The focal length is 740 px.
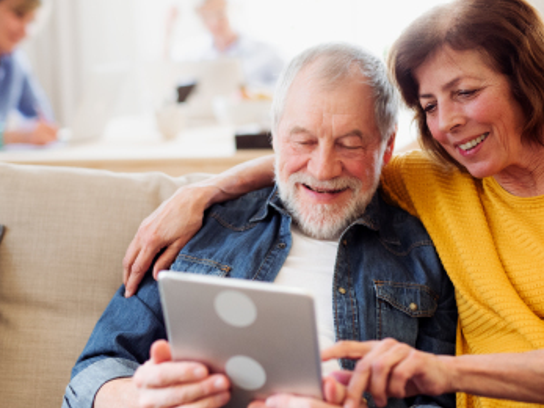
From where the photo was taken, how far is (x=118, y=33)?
528 centimetres

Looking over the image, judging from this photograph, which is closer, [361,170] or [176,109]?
[361,170]

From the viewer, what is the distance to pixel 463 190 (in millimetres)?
1400

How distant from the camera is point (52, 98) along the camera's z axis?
17.9 feet

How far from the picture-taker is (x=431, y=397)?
127cm

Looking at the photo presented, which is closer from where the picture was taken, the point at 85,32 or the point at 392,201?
the point at 392,201

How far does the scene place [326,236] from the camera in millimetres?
1428

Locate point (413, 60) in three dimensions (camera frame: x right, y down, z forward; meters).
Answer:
(0.26, -0.27, 1.36)

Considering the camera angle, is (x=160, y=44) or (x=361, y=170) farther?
(x=160, y=44)

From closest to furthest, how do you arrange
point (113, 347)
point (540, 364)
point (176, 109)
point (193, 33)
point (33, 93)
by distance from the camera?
point (540, 364), point (113, 347), point (176, 109), point (33, 93), point (193, 33)

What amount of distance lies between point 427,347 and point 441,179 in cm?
33

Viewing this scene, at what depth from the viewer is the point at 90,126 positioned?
9.02ft

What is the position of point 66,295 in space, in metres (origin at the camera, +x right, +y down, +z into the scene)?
(-0.42, 0.19, 1.52)

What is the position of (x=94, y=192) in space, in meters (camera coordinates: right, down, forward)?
(-0.38, -0.03, 1.58)

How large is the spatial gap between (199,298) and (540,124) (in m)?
0.75

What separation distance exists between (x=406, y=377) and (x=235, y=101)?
1.91 metres

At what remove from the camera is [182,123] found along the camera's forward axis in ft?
8.94

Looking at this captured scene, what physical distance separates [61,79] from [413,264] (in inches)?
176

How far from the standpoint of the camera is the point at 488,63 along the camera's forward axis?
1306 mm

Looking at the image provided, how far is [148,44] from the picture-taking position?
5.27 m

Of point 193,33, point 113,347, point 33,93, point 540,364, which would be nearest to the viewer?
point 540,364

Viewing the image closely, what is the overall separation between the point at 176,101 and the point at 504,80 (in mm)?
1743

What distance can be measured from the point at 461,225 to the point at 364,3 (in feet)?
12.4
